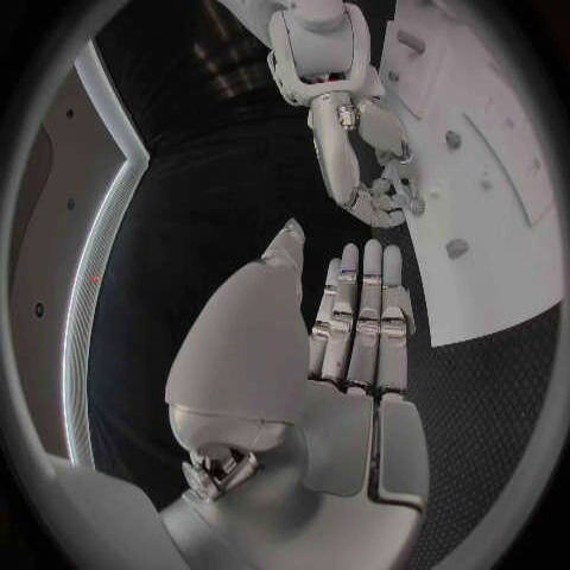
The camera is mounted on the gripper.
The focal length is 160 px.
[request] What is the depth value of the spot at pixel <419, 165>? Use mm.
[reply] 141
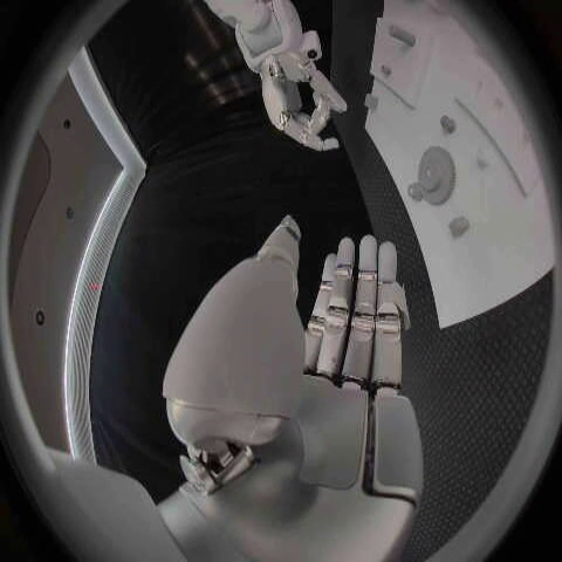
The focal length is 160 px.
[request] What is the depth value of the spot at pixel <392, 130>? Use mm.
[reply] 181
